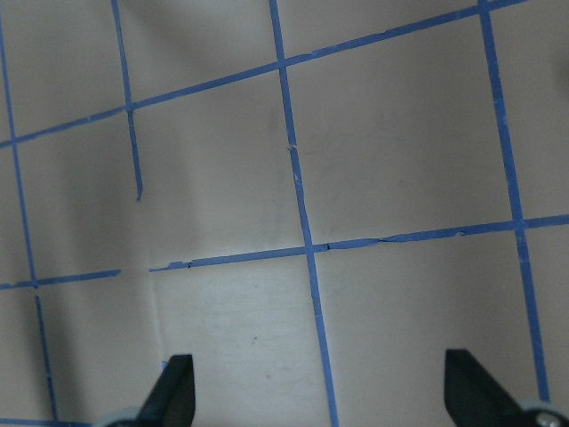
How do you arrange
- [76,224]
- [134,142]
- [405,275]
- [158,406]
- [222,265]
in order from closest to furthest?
[158,406]
[405,275]
[222,265]
[134,142]
[76,224]

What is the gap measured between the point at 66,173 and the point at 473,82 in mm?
602

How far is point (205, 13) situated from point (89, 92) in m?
0.226

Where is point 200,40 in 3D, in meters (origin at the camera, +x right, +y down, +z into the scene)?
(-0.123, -0.235, 0.566)

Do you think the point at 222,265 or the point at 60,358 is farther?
the point at 60,358

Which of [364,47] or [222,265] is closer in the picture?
[364,47]

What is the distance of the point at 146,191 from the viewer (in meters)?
0.606

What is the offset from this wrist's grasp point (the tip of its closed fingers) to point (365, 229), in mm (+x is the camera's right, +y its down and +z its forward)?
(82, -37, 341)

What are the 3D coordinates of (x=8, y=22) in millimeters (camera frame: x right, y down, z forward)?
(-473, -316, 684)

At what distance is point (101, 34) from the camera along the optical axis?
62.1 centimetres

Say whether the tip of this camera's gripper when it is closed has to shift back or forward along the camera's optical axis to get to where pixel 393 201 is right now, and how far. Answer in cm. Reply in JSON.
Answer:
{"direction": "forward", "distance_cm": 32.9}

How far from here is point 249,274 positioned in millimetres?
555

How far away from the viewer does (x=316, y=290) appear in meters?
0.524

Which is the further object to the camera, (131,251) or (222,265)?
(131,251)

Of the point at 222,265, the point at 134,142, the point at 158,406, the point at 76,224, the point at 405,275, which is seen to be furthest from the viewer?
the point at 76,224

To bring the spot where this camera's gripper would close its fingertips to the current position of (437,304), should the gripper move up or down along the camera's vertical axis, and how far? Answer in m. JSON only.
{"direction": "down", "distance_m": 0.049}

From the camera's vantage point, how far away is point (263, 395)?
21.84 inches

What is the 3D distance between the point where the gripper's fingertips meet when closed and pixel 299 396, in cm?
41.9

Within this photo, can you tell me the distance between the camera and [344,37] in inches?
19.71

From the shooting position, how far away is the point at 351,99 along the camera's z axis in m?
0.500

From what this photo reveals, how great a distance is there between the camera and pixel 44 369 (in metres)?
0.689

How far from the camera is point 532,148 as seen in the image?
1.435 feet

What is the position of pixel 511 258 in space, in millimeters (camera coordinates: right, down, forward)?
(242, 52, 448)

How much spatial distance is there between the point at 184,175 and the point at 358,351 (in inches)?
13.13

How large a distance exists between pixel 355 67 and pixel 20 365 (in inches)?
28.92

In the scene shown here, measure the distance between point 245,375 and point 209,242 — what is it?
0.190m

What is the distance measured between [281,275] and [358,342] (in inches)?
5.05
